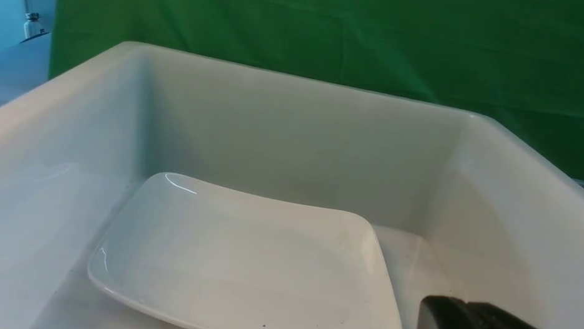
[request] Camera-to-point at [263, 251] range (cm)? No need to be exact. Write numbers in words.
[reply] Fifty centimetres.
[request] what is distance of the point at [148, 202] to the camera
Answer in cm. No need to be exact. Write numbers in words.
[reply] Fifty-two centimetres.
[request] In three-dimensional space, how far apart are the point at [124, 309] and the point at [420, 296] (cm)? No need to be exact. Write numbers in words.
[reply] Twenty-six centimetres.
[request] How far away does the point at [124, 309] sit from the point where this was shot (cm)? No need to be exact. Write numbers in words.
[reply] Thirty-nine centimetres.
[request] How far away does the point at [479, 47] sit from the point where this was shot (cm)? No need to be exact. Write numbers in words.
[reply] Sixty-three centimetres.
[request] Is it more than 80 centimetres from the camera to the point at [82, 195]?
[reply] No.
